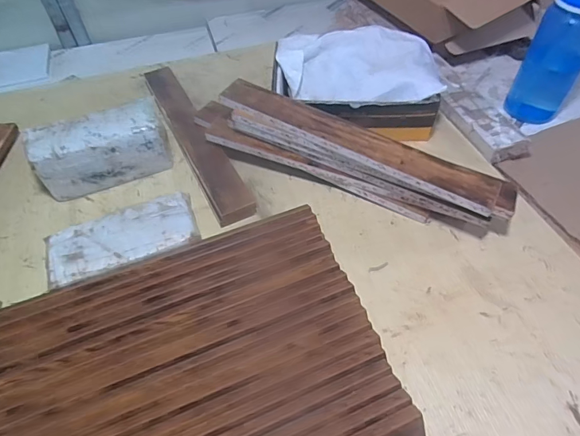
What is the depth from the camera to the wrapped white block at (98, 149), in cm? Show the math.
Opposite edges: (32, 169), (167, 134)
True size across the view ~ 24.7 cm
Apparent size = sqrt((167 - 32)**2 + (169 - 134)**2) = 139 px
Focal length ~ 400 px
Distance from the camera = focal length * true size / apparent size = 400 * 24.7 / 139 = 71.1 cm
